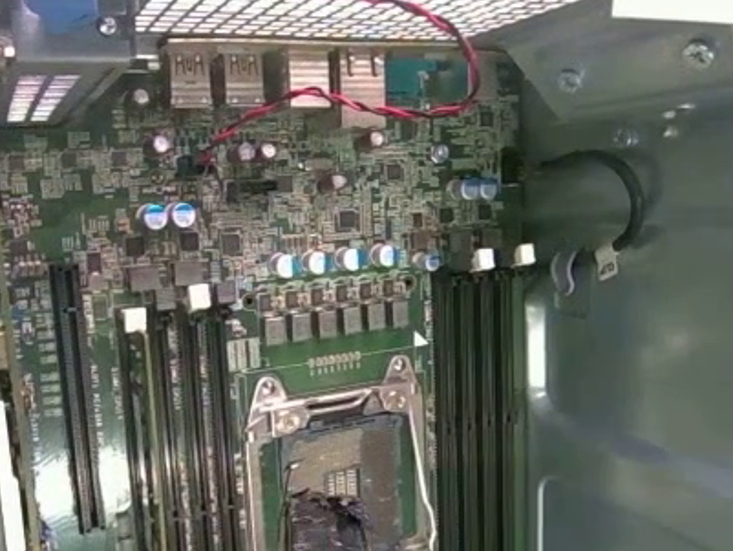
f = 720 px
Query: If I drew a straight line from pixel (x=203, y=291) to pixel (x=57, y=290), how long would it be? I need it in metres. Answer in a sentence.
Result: It's about 0.046 metres.
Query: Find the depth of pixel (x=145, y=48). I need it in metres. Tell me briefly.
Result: Depth: 0.201 metres.
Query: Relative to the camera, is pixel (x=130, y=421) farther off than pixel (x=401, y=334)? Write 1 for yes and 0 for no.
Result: 0
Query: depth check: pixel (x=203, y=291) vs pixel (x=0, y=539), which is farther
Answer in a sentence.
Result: That would be pixel (x=203, y=291).
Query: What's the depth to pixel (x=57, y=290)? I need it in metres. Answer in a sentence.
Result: Pixel (x=57, y=290) sits about 0.216 metres away.
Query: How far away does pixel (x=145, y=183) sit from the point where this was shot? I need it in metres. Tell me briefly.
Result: Depth: 0.234 metres.
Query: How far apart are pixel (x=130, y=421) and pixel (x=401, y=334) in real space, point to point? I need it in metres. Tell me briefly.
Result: approx 0.109 metres
